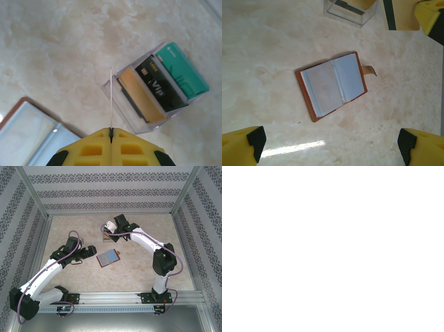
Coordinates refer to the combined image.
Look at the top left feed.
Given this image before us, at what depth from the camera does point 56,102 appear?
9.42 inches

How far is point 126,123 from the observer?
0.243 metres

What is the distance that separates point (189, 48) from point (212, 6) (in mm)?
138

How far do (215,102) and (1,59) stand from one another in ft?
1.373

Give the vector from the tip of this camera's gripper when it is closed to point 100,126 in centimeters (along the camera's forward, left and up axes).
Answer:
(14.5, 1.9, -3.9)

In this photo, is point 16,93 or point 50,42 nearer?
point 16,93

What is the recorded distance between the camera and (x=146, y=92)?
20.1 centimetres

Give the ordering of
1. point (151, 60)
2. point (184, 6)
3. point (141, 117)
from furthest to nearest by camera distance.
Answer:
point (184, 6) > point (141, 117) > point (151, 60)

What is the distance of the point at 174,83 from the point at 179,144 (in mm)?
125

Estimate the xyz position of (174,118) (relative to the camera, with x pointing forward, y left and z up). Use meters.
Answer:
(0.255, -0.118, -0.064)

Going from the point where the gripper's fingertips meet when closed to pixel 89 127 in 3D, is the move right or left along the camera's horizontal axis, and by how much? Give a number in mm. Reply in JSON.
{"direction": "left", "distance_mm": 38}

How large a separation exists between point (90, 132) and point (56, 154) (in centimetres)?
18.1

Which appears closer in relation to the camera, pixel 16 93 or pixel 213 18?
pixel 16 93

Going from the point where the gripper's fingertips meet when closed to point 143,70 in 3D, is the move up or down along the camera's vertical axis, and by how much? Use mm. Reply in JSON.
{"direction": "up", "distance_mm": 59}

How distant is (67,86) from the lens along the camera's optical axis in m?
0.248

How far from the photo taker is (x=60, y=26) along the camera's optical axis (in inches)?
10.73

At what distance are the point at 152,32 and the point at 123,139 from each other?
10.73 inches

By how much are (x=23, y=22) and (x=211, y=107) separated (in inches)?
16.12

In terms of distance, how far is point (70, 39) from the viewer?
269mm

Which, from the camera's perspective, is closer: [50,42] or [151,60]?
[151,60]

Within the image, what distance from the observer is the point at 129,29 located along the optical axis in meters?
0.288

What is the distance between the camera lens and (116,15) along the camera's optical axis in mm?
292

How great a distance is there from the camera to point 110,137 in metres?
0.076

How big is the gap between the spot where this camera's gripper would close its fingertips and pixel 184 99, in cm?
14.5

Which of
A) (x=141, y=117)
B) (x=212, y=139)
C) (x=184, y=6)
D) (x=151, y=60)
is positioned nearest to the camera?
(x=151, y=60)

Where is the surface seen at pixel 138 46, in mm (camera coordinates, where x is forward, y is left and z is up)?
(281, -57, 79)

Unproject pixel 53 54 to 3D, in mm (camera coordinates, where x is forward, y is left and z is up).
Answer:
(258, 109, 57)
